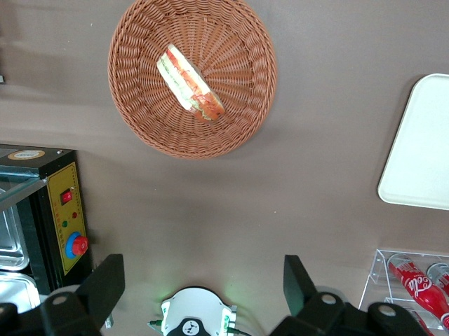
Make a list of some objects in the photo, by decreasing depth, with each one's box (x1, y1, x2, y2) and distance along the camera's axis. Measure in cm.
clear plastic bin: [359, 250, 449, 336]; 67.4 cm
silver metal tray: [0, 272, 41, 314]; 61.0 cm
silver metal tray: [0, 205, 29, 271]; 57.1 cm
white tray: [378, 74, 449, 210]; 56.3 cm
black toaster oven: [0, 144, 93, 311]; 53.6 cm
red soda bottle: [387, 253, 449, 329]; 53.5 cm
brown wicker basket: [108, 0, 276, 159]; 49.2 cm
sandwich: [156, 44, 224, 123]; 43.2 cm

